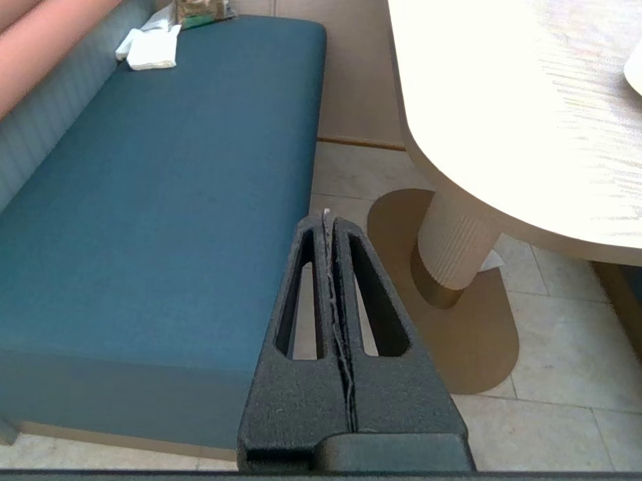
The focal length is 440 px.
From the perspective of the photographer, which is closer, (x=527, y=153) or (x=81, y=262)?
(x=527, y=153)

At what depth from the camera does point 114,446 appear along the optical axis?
2.586 ft

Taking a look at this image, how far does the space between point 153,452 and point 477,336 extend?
2.593 feet

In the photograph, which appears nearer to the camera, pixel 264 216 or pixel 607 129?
pixel 607 129

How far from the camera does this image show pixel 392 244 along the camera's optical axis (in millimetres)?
1280

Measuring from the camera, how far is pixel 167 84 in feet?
3.19

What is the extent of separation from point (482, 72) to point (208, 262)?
1.453ft

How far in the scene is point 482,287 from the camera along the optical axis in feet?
4.01

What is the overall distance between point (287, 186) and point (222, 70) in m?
0.44

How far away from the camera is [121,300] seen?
22.52 inches

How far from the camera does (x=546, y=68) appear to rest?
22.80 inches

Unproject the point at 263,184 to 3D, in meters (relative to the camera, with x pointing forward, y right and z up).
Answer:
(0.780, -0.104, 0.102)

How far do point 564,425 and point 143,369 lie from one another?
92.8cm

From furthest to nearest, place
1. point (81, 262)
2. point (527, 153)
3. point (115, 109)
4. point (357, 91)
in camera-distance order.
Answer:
point (357, 91), point (115, 109), point (81, 262), point (527, 153)

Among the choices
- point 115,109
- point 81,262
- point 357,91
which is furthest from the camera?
point 357,91

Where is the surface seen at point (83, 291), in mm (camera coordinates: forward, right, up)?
(573, -326, -70)

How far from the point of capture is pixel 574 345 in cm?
115.2

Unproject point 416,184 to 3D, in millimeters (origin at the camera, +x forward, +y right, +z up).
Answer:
(1531, 324, 194)

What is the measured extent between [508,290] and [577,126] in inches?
33.16

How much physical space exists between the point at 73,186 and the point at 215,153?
0.26 metres

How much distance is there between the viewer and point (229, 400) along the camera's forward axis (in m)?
0.61

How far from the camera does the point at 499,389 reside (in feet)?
3.43

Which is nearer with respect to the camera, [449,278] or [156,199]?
[156,199]
